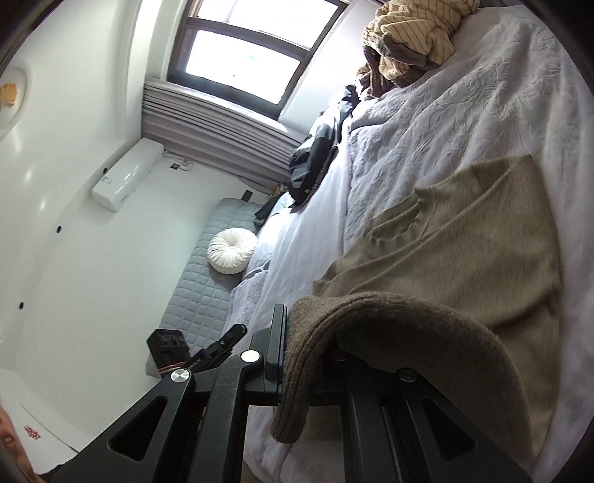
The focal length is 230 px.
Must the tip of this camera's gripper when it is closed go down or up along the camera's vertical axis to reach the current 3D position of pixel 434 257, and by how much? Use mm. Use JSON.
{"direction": "up", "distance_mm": 31}

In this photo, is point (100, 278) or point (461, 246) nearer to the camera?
point (461, 246)

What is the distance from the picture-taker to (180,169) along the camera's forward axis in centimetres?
212.7

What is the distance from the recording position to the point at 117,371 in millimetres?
1142

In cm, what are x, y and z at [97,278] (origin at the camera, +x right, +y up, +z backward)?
(-155.7, -21.0, -134.3)

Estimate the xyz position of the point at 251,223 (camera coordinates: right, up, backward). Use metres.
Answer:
(-0.307, 0.229, -1.787)

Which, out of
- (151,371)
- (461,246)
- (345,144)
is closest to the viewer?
(461,246)

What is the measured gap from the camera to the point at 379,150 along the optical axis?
0.481m

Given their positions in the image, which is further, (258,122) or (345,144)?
(258,122)

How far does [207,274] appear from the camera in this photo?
153.6 cm

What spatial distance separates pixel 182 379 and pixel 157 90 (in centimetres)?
248.3

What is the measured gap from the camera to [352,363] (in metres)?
0.074

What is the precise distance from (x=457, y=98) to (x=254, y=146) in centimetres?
196.0

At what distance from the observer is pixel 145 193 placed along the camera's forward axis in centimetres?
184.5

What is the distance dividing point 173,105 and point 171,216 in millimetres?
1101

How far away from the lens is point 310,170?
84.1 centimetres

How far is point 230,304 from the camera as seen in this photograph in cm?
141.8

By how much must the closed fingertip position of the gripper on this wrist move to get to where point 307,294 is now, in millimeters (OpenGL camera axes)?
(40, -65, -427)

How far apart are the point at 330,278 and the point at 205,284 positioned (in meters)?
1.236

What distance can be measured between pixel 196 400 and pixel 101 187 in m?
2.287

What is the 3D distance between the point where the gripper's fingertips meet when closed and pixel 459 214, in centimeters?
22.7

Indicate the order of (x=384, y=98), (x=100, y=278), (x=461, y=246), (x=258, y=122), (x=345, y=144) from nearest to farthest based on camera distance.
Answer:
(x=461, y=246)
(x=384, y=98)
(x=345, y=144)
(x=100, y=278)
(x=258, y=122)

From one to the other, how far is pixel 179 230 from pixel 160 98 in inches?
53.55

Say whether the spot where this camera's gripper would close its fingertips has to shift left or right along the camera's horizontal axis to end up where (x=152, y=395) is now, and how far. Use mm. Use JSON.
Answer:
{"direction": "left", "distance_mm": 46}

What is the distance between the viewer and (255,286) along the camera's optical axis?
1.173 m

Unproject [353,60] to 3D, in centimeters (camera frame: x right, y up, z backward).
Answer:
(45.9, 140.2, -117.7)

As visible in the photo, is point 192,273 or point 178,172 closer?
point 192,273
